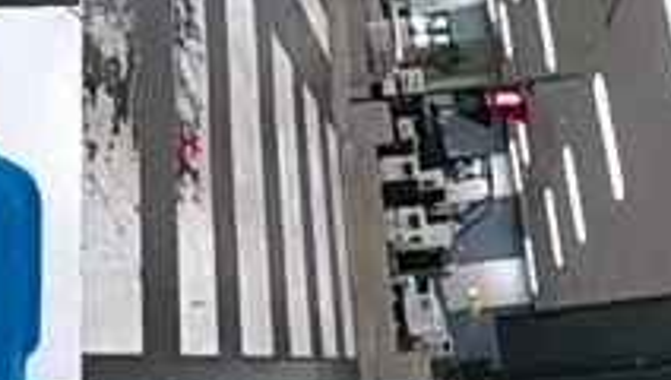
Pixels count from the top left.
How far from the spot at (292, 77) is the spot at (302, 90) in cm? No need to be exact.
32 centimeters
Tell me the distance from the viewpoint to the spot at (561, 14). (Unit: cm) No need to be exact.
792 centimeters
So how far away from us is the spot at (606, 45) in this picture in cm? No need to be exact.
641 centimeters
closer to camera: the spot at (71, 134) or the spot at (302, 90)?
the spot at (71, 134)
What's the distance to the spot at (438, 169) from the camera position in cm? No need to be exact.
1044 centimeters
Which is closer: the spot at (292, 77), the spot at (273, 166)?
the spot at (273, 166)
